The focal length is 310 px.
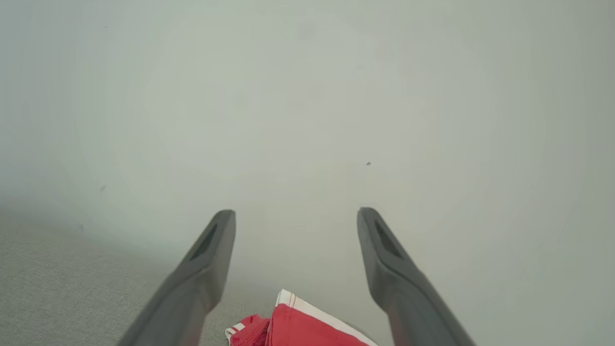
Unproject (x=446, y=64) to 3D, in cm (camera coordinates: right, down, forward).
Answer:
(18.8, -14.6, 43.0)

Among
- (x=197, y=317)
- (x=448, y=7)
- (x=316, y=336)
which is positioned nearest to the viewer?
(x=197, y=317)

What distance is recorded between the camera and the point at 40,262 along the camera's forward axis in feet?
1.042

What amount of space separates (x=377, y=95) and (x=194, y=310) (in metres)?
0.423

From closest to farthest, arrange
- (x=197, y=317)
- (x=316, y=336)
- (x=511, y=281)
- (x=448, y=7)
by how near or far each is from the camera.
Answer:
(x=197, y=317), (x=316, y=336), (x=448, y=7), (x=511, y=281)

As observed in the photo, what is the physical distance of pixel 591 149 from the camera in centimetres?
45.4

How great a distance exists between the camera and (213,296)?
0.279 feet

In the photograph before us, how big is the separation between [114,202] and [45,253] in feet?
0.593

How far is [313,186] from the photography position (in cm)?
49.6

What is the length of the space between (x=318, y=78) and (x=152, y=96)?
0.241m

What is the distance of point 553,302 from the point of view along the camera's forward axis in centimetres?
54.7

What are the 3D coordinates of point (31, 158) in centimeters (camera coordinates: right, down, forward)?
(-44.5, -2.5, 48.3)

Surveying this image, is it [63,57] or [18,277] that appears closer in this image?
[18,277]

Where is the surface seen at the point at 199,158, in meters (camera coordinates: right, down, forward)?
(-0.169, -0.022, 0.483)

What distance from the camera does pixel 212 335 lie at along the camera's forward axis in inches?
12.74

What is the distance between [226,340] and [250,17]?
40.4 cm

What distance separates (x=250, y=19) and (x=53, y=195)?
432 mm

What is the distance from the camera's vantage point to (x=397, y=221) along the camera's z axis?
0.512m

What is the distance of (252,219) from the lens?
515 millimetres

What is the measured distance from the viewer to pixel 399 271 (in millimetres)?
82

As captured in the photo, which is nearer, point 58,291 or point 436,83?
point 58,291

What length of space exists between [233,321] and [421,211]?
34.1cm

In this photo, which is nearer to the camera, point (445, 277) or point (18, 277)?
point (18, 277)
